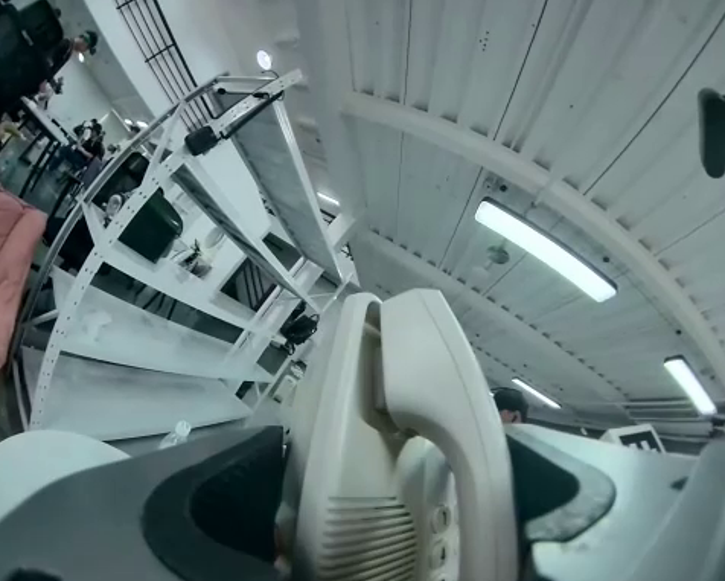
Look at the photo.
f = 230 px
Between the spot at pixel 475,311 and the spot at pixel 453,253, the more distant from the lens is the spot at pixel 475,311.
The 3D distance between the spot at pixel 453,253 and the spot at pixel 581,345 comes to 2.1 m.
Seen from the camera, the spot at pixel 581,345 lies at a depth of 2.1 m.
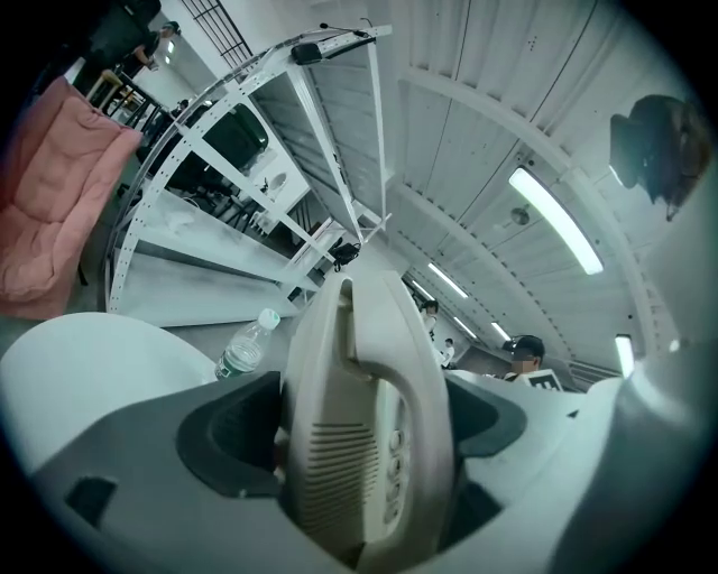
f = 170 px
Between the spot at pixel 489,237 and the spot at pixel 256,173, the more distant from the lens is the spot at pixel 256,173.
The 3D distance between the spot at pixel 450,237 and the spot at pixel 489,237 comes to 0.9 m.
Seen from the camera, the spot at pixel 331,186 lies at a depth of 1.2 m.
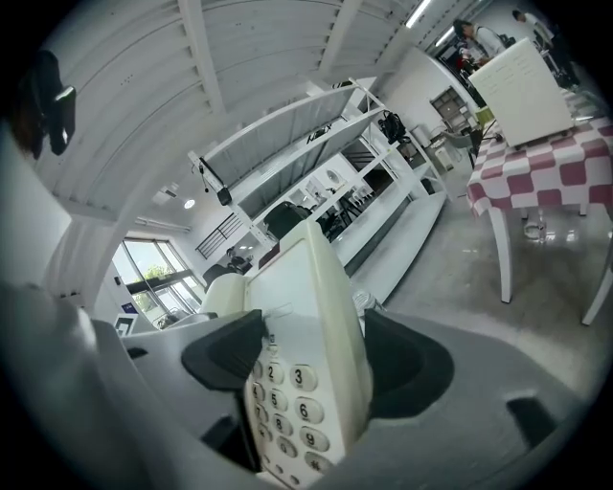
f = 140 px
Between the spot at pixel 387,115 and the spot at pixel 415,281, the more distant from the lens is the spot at pixel 387,115.
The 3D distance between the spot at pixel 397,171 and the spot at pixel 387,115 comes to 0.8 m.
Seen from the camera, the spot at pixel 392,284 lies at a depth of 1.1 m.
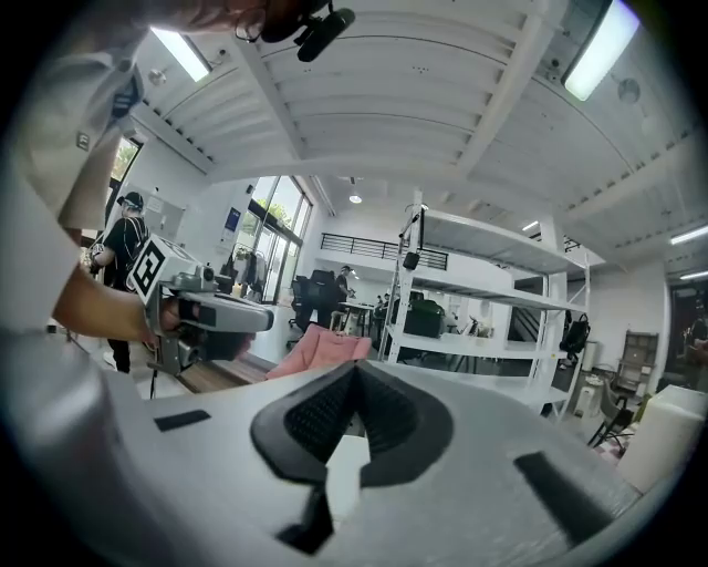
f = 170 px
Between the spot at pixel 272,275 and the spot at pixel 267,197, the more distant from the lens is the spot at pixel 272,275.
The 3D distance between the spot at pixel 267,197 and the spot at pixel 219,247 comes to 2.3 m.
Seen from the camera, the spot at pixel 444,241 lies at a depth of 1.4 m.
